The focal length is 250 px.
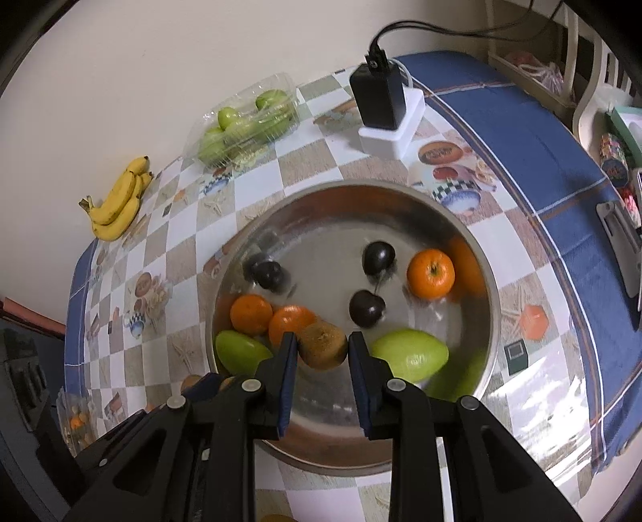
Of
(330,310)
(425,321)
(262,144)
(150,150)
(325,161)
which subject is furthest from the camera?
(150,150)

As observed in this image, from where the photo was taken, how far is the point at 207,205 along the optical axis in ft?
1.012

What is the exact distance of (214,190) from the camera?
316 mm

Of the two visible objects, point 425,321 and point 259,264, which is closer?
point 425,321

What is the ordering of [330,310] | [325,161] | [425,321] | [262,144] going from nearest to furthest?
[425,321]
[330,310]
[325,161]
[262,144]

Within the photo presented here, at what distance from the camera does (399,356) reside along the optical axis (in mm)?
144

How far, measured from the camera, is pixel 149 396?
244 millimetres

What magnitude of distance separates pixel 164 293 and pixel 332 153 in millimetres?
282

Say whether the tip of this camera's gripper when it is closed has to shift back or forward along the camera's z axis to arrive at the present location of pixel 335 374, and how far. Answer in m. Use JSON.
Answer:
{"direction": "forward", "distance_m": 0.058}

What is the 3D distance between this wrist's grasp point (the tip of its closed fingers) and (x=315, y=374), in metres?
0.077

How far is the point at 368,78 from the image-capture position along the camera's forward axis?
16.1cm

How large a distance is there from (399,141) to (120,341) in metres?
0.486

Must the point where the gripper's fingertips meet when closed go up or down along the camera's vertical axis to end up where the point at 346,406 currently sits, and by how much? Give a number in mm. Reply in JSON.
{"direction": "down", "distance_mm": 66}

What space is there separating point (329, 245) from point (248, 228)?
78 millimetres

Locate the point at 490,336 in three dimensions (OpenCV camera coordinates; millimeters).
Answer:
(110, 39, 127)

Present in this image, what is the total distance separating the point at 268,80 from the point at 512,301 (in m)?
0.450

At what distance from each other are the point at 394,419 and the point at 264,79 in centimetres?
46.2

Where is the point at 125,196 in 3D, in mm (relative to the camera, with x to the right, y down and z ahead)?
(-401, -166, 371)

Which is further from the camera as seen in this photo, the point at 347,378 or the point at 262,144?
the point at 262,144

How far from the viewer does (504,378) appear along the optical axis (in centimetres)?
13.7

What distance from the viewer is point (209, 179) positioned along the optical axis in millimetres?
332

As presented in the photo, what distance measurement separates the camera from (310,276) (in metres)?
0.221

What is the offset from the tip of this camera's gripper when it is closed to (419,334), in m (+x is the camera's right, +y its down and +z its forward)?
(0.064, 0.002, 0.019)

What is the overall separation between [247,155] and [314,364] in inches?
12.44

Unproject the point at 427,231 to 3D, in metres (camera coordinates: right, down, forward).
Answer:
(0.087, -0.036, 0.184)

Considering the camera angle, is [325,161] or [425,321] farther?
[325,161]

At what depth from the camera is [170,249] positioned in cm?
31.0
